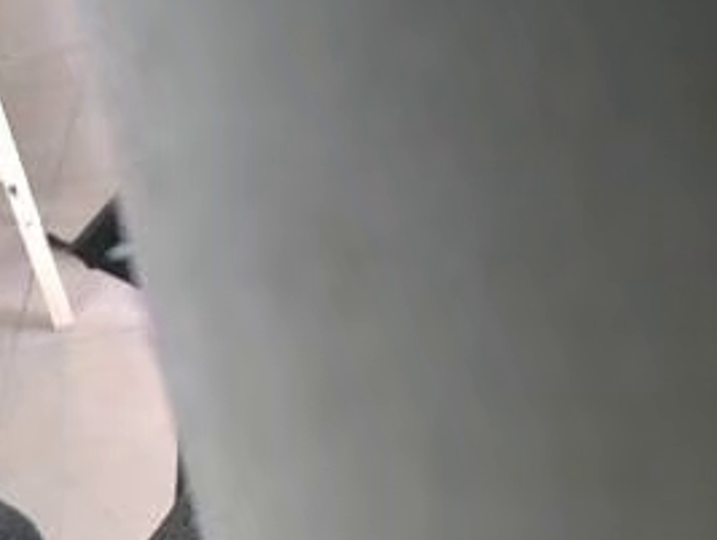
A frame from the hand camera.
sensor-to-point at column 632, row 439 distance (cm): 5.0
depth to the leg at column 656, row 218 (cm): 4.5
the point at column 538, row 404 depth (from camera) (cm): 5.1
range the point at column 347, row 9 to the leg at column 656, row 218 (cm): 1.6
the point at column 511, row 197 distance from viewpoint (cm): 4.6
